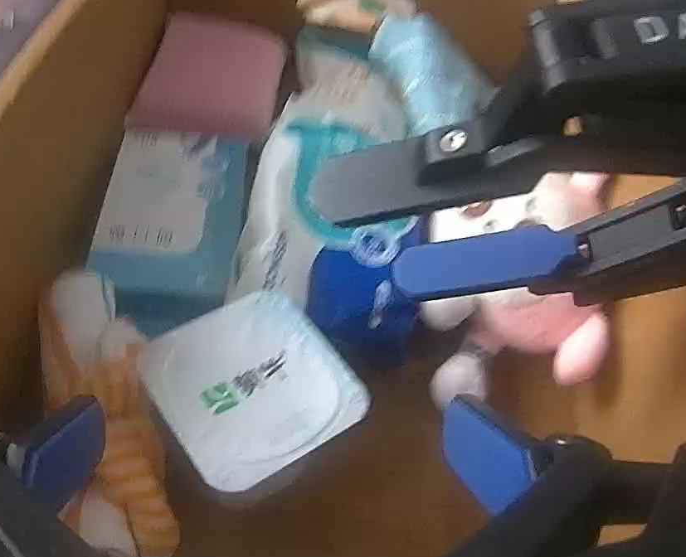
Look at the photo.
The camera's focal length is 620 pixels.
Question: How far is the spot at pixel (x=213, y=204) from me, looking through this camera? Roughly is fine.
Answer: About 303 millimetres

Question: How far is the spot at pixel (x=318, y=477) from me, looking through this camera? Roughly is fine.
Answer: About 243 millimetres

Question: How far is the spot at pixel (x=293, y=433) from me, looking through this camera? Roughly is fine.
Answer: About 196 millimetres

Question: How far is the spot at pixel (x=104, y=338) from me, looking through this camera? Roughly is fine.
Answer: About 230 millimetres

